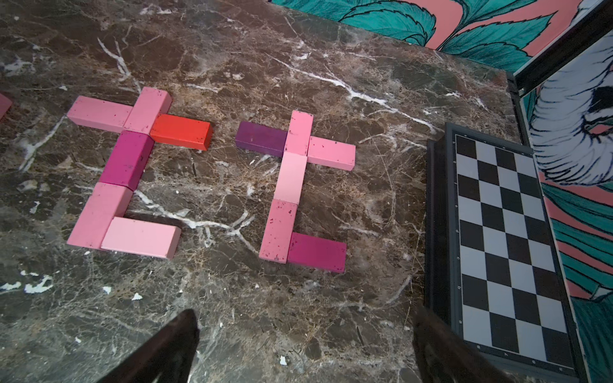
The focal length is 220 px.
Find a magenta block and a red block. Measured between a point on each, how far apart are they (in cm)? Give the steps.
Magenta block: pixel (126, 162), depth ≈ 22.9 cm
Red block: pixel (184, 132), depth ≈ 25.0 cm
Difference in the image plane ≈ 6.1 cm
Depth difference = 25.0 − 22.9 = 2.1 cm
Straight-line distance = √(difference in the image plane² + depth difference²) = √(6.1² + 2.1²) = 6.5 cm
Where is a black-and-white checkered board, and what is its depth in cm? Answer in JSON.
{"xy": [514, 321], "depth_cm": 20.9}
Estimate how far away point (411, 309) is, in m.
0.24
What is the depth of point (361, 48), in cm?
36.3
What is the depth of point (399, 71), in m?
0.36
